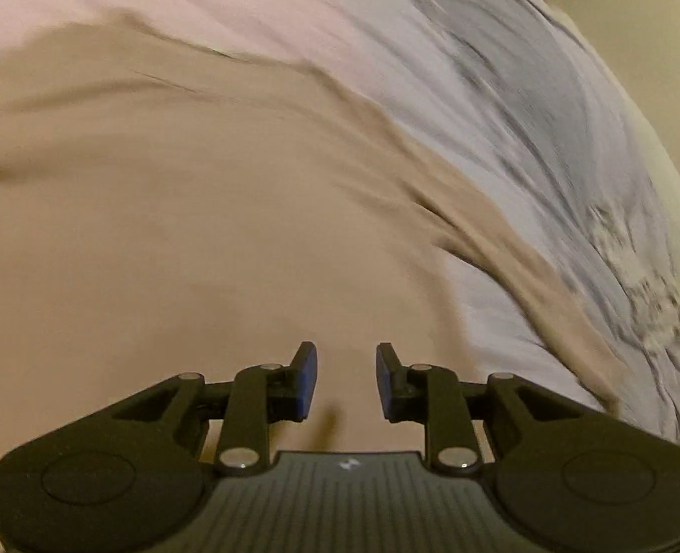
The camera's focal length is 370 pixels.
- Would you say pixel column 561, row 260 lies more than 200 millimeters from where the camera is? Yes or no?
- Yes
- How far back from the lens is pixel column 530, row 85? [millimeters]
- About 615 millimeters
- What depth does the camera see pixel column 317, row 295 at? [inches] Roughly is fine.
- About 9 inches
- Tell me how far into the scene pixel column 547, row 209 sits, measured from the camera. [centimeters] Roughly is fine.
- About 52 centimeters
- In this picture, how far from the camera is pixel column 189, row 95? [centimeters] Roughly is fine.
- About 25 centimeters
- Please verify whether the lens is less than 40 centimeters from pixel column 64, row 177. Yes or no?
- Yes
